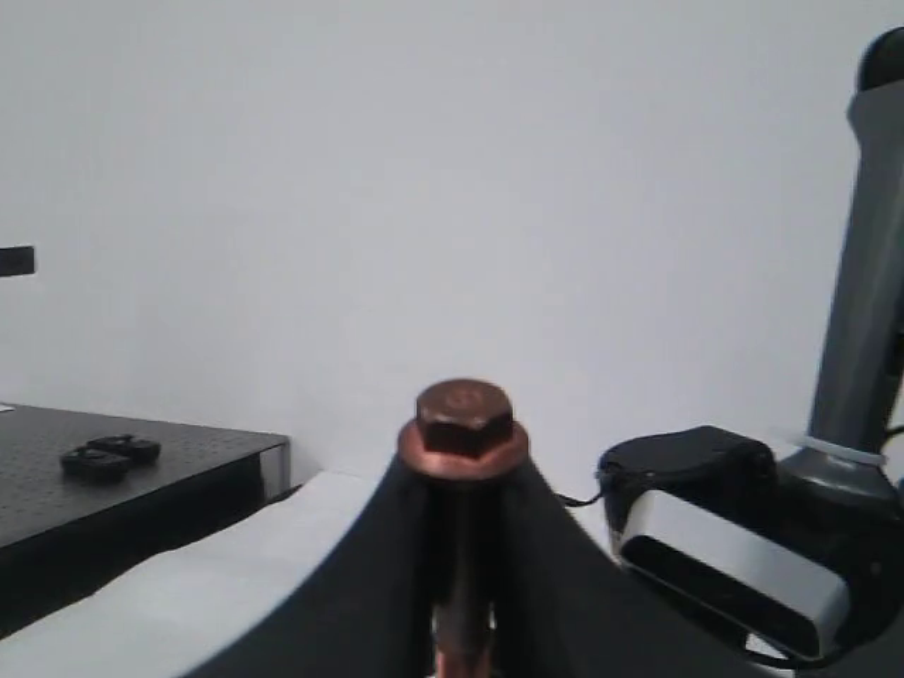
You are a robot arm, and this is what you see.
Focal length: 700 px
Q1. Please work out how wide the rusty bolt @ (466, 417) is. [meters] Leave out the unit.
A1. 0.014

